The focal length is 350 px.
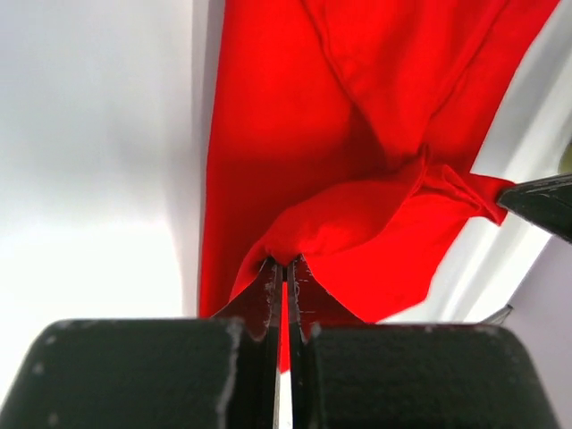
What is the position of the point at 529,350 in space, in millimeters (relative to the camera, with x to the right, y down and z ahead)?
(517, 287, 743)

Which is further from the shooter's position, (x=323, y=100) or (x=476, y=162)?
(x=476, y=162)

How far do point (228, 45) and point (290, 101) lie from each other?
1.53 inches

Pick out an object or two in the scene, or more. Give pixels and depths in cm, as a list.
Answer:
- pinched red cloth (295, 237): 15.0 cm

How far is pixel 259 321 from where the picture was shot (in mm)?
77

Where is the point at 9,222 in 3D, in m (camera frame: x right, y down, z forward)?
(-0.101, 0.002, 0.124)

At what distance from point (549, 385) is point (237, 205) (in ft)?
2.842

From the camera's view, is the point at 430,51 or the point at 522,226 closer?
the point at 430,51

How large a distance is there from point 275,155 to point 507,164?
284 millimetres

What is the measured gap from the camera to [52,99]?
0.112 meters

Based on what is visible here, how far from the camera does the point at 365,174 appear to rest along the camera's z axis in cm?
21.2

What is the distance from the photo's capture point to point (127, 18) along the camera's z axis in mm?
112

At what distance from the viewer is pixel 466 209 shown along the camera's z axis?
27.4cm

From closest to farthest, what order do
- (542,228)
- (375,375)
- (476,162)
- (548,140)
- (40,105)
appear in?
(375,375)
(40,105)
(542,228)
(476,162)
(548,140)

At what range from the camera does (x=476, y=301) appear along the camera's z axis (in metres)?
0.558

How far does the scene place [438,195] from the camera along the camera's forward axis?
0.243 metres

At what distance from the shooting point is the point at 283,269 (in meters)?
0.124

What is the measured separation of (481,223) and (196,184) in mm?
343
